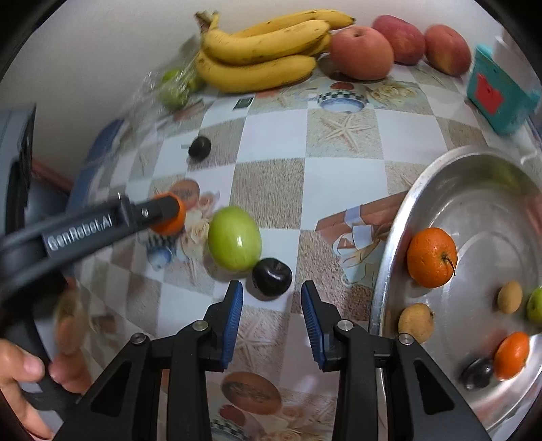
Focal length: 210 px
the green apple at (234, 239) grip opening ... 36 mm
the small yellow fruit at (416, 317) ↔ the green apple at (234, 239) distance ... 123 mm
